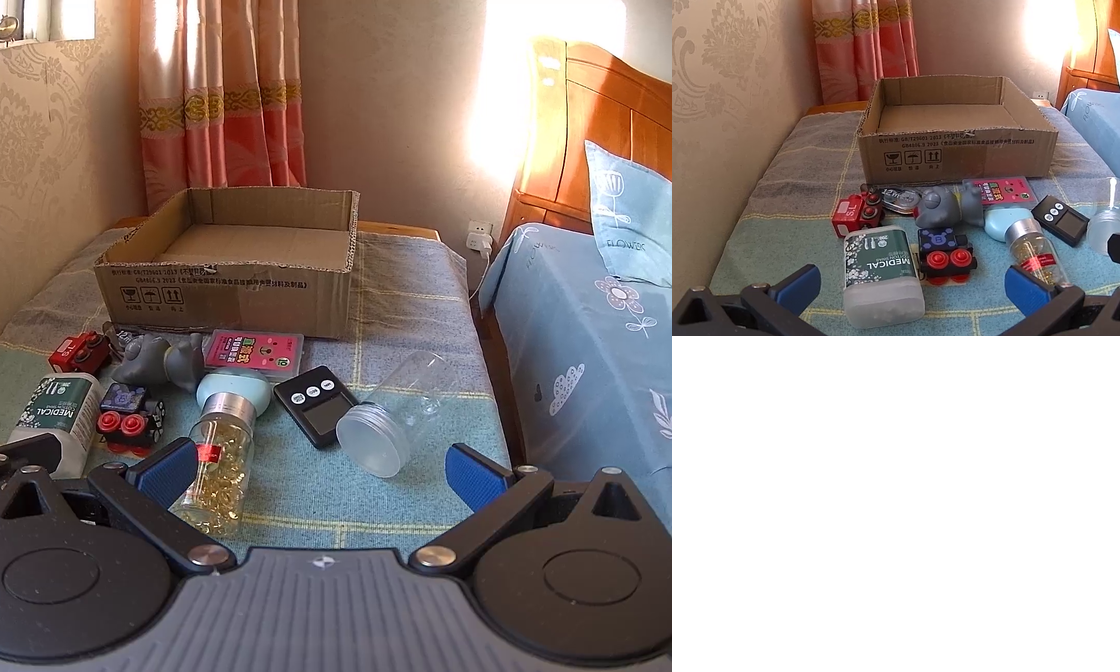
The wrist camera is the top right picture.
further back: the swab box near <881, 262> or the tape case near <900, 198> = tape case
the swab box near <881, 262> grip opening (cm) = 6.1
